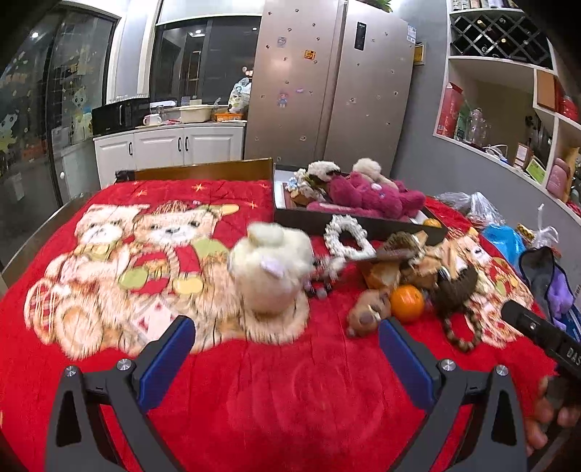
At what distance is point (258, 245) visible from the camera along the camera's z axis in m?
0.18

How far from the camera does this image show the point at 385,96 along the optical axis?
95.3cm

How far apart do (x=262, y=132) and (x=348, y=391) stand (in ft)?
3.92

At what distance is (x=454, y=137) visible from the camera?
2.513 feet

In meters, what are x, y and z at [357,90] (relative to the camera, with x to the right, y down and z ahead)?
(0.386, -0.868, 0.937)

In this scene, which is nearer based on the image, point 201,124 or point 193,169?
point 193,169

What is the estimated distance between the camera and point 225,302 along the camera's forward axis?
7.88 inches

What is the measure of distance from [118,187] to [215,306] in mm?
398

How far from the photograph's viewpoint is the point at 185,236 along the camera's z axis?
273mm

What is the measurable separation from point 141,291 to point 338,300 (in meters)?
0.20

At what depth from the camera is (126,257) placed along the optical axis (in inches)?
8.79

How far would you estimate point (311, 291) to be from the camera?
0.22m

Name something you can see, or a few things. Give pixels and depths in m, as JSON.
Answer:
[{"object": "red blanket", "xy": [290, 392], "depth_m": 0.139}, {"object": "cream plush", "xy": [271, 267], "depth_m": 0.160}]

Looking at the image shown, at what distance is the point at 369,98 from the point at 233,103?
987mm

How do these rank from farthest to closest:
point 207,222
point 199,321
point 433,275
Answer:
point 207,222, point 433,275, point 199,321

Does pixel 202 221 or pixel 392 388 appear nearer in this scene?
pixel 392 388

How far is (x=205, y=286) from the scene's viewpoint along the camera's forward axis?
0.694ft

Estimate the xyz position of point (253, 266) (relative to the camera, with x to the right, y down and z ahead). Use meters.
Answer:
(-0.024, 0.012, 0.164)
